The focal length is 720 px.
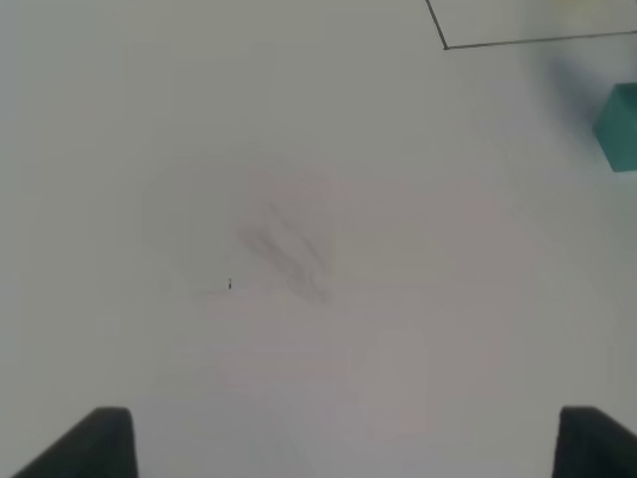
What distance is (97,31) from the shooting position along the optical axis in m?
0.526

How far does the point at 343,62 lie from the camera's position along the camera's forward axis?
0.521m

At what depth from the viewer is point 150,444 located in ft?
0.342

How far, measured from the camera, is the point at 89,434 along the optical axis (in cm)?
10.4

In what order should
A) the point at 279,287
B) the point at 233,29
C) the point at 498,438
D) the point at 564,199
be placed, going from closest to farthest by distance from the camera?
the point at 498,438 → the point at 279,287 → the point at 564,199 → the point at 233,29

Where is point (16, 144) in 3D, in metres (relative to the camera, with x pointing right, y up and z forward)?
(-0.189, 0.059, 0.460)

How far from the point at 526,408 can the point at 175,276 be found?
20.3cm

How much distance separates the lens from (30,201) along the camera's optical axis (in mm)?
434

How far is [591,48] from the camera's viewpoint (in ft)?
1.781

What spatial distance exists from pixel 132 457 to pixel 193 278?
1.022 feet

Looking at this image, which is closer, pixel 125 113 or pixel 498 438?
pixel 498 438

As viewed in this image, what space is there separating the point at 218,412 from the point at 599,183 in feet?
0.921

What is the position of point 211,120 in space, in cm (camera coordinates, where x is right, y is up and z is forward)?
(-7.1, 7.8, 48.1)

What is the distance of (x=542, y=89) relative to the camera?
51.5 cm

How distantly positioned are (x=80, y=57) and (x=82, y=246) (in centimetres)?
16.2

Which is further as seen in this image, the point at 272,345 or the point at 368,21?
the point at 368,21

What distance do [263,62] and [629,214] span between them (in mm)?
265

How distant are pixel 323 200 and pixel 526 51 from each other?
0.211 metres

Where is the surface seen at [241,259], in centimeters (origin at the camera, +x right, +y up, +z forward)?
(-4.5, -1.2, 41.7)

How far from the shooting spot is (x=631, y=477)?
9.3cm

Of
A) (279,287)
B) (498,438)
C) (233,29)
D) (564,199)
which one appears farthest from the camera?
(233,29)

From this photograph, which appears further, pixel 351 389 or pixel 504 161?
pixel 504 161

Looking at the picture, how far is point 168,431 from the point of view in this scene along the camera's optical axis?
35.3 cm
